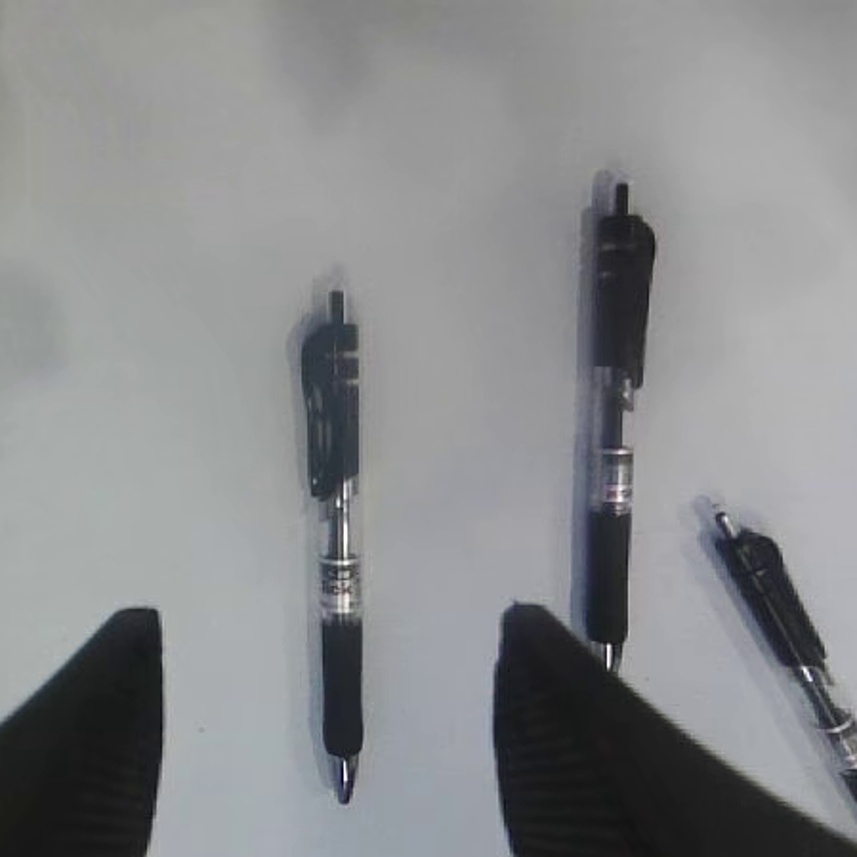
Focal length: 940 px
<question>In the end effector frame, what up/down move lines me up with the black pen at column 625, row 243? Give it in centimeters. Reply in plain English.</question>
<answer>Go 2.6 cm up.</answer>
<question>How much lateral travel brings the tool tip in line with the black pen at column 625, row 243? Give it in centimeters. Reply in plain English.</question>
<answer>Estimate: 8.3 cm to the right.</answer>
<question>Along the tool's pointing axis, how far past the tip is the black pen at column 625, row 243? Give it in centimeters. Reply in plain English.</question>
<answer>Something like 16.2 cm.</answer>
